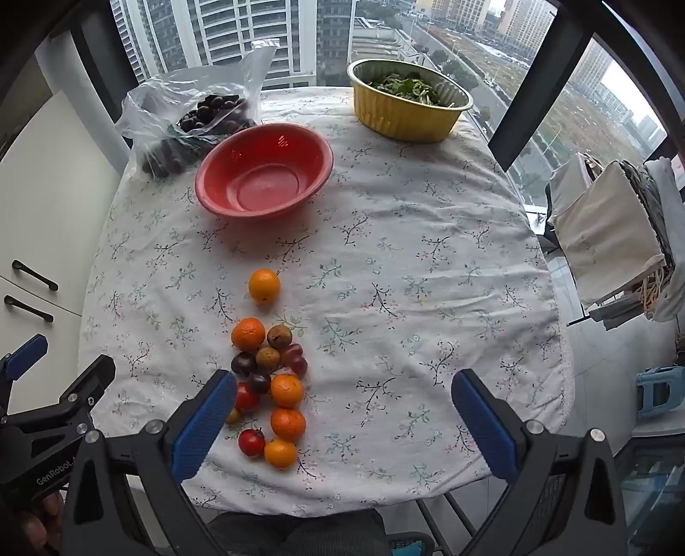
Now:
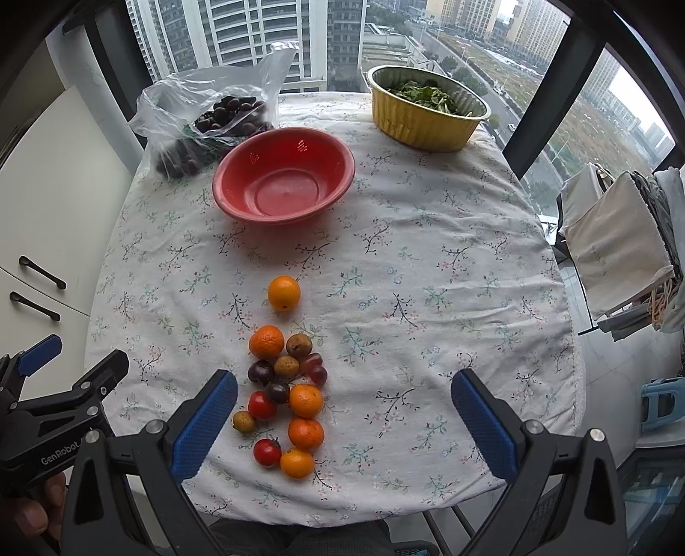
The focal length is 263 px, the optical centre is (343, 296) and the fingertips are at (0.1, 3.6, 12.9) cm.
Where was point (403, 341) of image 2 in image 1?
[383, 330]
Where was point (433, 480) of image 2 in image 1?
[417, 469]
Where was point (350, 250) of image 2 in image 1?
[329, 242]
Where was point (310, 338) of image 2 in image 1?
[290, 330]
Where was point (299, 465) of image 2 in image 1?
[283, 455]
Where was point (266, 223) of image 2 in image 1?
[247, 218]
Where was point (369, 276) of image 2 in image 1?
[348, 267]
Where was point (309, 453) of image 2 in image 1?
[292, 443]
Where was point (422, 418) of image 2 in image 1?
[404, 407]
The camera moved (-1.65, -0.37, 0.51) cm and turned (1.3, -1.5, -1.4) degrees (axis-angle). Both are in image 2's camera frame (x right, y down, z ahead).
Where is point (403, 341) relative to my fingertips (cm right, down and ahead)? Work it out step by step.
Match in image 1: (383, 330)
Lens distortion: too large to triangulate
Depth by eye ≈ 29.4 cm
Right of the camera ≈ 6.9 cm
Down from the camera ≈ 5.2 cm
From the fingertips = (right, down, depth) - fingertips = (6.9, 5.2, 29.4) - (0.1, 3.6, 12.9) = (6.8, 1.6, 16.5) cm
Between the fingers? no
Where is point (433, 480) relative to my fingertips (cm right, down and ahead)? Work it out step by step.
Match in image 1: (417, 469)
Lens distortion: too large to triangulate
Depth by eye ≈ 24.3 cm
Right of the camera ≈ 10.6 cm
Down from the camera ≈ 21.8 cm
From the fingertips = (right, down, depth) - fingertips = (10.6, 21.8, 24.3) - (0.1, 3.6, 12.9) = (10.5, 18.2, 11.4) cm
Between the fingers? no
